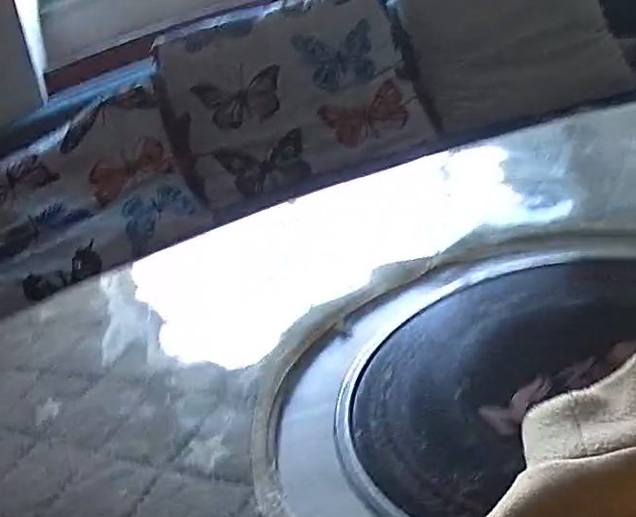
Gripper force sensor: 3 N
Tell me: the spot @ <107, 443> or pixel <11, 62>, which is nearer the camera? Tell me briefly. The closer one is the spot @ <107, 443>.
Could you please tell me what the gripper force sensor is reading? The gripper force sensor is reading 3 N.
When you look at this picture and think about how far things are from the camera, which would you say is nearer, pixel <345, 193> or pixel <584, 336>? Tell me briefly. Pixel <584, 336> is nearer.
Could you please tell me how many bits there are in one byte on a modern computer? There are eight bits in one byte.
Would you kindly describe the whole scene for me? A glossy, pale surface with a diamond and star pattern reflects a bright patch of light, and a dark round object with a silvery rim sits on it. Behind it are pale fabric items printed with colorful butterflies, next to a plain pale one. Something tan and soft-looking reaches in at the lower right.
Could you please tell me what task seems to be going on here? No clear task can be made out, though something tan is positioned over a dark round object.
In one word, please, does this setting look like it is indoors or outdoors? Indoors
